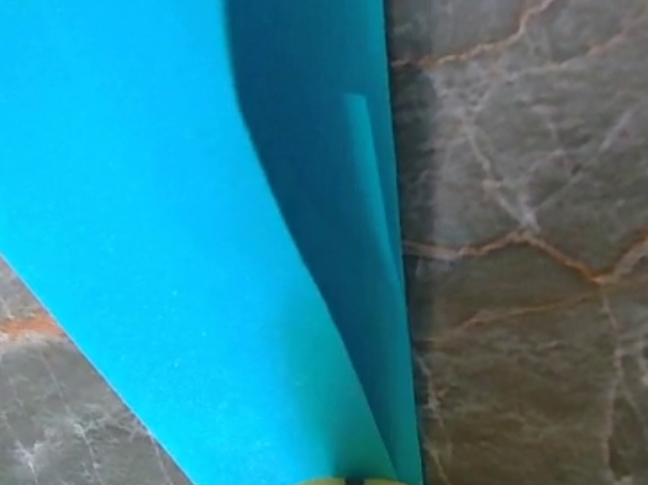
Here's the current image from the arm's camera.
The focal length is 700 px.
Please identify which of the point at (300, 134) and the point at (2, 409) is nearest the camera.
It's the point at (300, 134).
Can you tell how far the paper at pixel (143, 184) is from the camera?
Looks like 8.7 cm.
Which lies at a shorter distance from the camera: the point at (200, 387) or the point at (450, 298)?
Should be the point at (450, 298).
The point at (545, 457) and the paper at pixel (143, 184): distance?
Around 5.7 cm, point to point.
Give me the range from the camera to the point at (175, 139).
Its depth is about 8.2 cm.
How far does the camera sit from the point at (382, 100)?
I'd estimate 6.9 cm.
